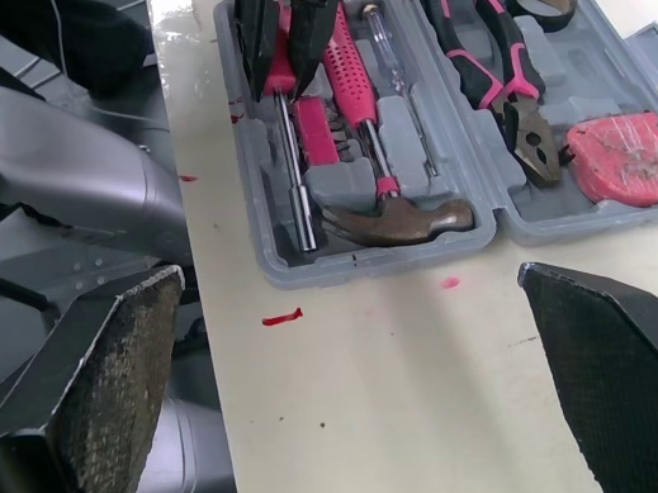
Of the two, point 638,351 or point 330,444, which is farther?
point 330,444

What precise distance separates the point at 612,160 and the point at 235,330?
8.54 inches

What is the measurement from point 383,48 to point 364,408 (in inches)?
8.29

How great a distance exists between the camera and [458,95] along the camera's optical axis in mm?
280

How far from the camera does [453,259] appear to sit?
0.841 ft

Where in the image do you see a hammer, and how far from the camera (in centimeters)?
(398, 218), 24.4 centimeters

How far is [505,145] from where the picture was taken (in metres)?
0.275

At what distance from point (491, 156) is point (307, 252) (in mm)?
113

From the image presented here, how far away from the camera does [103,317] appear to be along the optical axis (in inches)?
2.63

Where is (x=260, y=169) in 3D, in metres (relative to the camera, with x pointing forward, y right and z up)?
(0.257, -0.036, 0.040)

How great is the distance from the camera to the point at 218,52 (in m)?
0.318

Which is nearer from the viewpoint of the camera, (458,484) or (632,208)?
(458,484)

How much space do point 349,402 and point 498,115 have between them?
7.04 inches

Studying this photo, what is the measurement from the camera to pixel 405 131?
0.894ft

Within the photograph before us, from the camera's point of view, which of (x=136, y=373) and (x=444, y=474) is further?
(x=444, y=474)

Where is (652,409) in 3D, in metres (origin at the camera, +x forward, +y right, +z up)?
(0.066, 0.043, -0.022)

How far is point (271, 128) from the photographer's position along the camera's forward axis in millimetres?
271

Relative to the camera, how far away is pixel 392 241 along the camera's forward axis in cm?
24.1

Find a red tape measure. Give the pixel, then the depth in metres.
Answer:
(633,156), 0.271 metres
